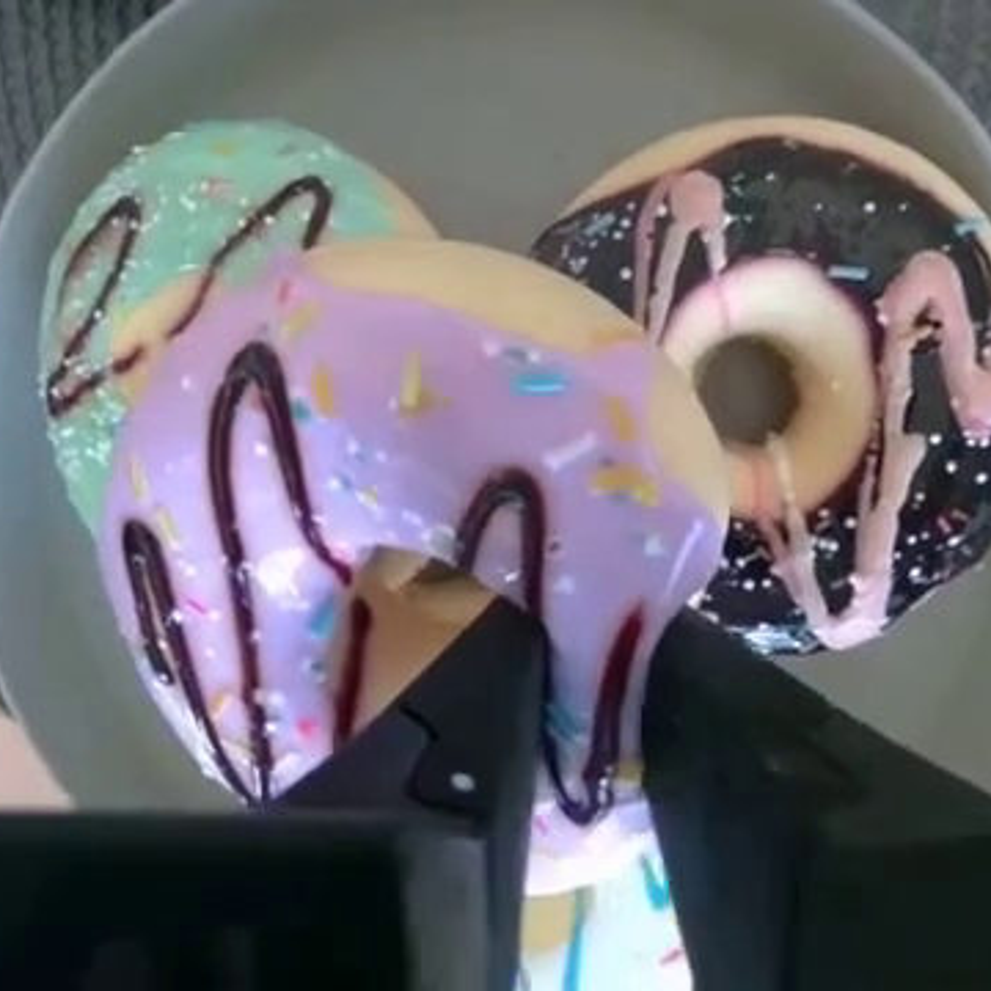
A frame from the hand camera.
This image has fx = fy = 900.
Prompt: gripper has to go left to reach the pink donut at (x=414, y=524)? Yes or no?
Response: yes

